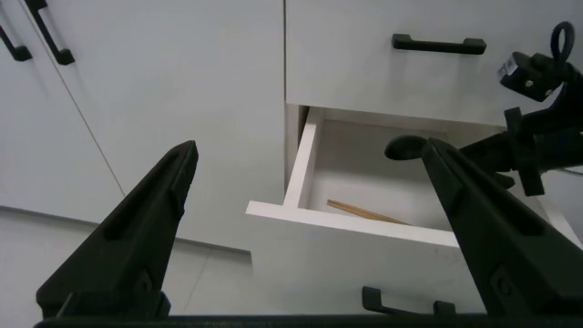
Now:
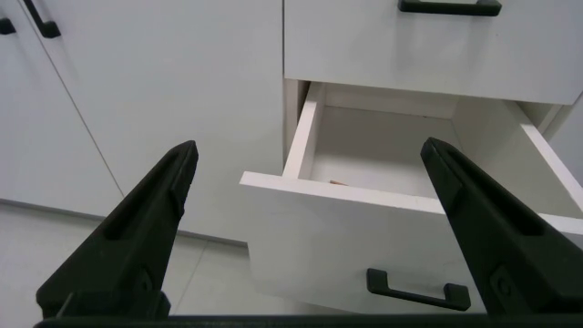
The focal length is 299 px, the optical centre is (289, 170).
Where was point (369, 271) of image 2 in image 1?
[364, 288]
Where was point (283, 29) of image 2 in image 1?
[285, 61]
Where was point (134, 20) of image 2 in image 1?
[145, 50]
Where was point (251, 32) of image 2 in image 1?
[255, 63]
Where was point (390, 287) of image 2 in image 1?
[383, 304]
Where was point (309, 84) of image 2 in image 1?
[309, 107]
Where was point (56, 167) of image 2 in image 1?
[65, 180]
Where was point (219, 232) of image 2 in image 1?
[222, 242]
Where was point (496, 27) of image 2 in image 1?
[481, 64]
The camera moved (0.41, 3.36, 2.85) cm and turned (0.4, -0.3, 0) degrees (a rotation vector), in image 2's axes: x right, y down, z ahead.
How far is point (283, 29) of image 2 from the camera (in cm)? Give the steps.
Match in image 1: (285, 61)
Lens distortion: small
Without the rotation = (285, 61) rotated by (-0.4, 0.3, 0) degrees = (287, 63)
Disparity in y = 63 - 29 = 34 px
Pixels from centre = 63 - 170 = -107 px
Depth = (focal length · move down - pixels from centre · move ahead) / disparity = (299 · 3.36 - (-107) · 2.85) / 34 = (1004.64 - (-304.95)) / 34 = 1309.59 / 34 = 38.5 cm
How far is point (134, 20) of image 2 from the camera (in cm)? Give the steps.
Match in image 1: (145, 50)
Lens distortion: small
Without the rotation = (145, 50) rotated by (-0.4, 0.3, 0) degrees = (147, 53)
Disparity in y = 53 - 20 = 33 px
Pixels from centre = 53 - 170 = -117 px
Depth = (focal length · move down - pixels from centre · move ahead) / disparity = (299 · 3.36 - (-117) · 2.85) / 33 = (1004.64 - (-333.45)) / 33 = 1338.09 / 33 = 40.5 cm
